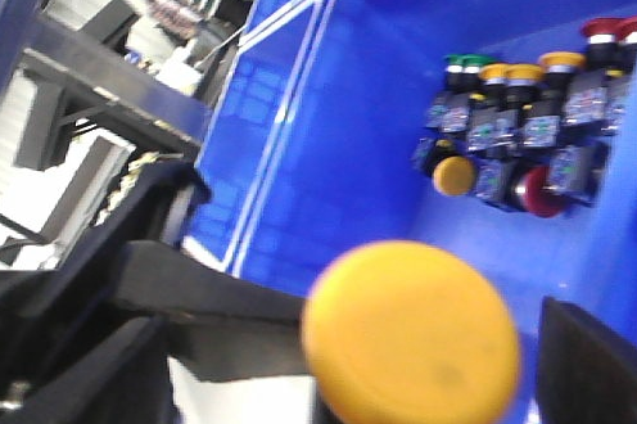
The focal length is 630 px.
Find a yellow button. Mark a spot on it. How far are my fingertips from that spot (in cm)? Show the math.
Where the fingertips would meet: at (356, 356), depth ≈ 11.7 cm
Yellow button: at (411, 338), depth ≈ 11.5 cm
Ahead = object depth − fingertip depth = 11.5 − 11.7 = -0.2 cm
Right of the fingertips ≈ 1.0 cm
Down from the fingertips ≈ -0.4 cm
Total distance = √(ahead² + right² + down²) = √((-0.2)² + 1.0² + (-0.4)²) = 1.1 cm
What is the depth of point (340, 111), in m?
0.616
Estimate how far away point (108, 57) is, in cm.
108.4
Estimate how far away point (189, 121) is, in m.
1.143
